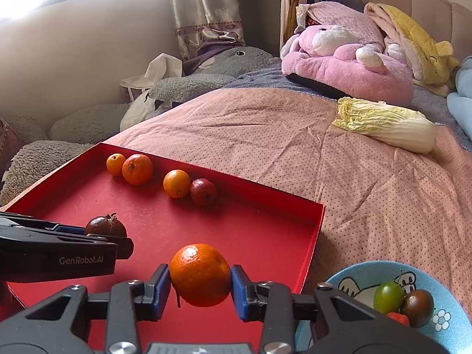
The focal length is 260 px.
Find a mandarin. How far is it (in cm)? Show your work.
Position in the image: (200, 274)
Endpoints: (197, 243), (203, 307)
Apparent size = sqrt((203 - 197)^2 + (307 - 243)^2) = 64 px
Real size: about 3.3 cm
Depth = focal length * real size / apparent size = 260 * 3.3 / 64 = 13.4 cm
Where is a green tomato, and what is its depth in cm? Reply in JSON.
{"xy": [388, 297], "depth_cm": 17.8}
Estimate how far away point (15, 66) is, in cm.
79.4
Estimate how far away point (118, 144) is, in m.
0.45
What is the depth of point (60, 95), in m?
1.03
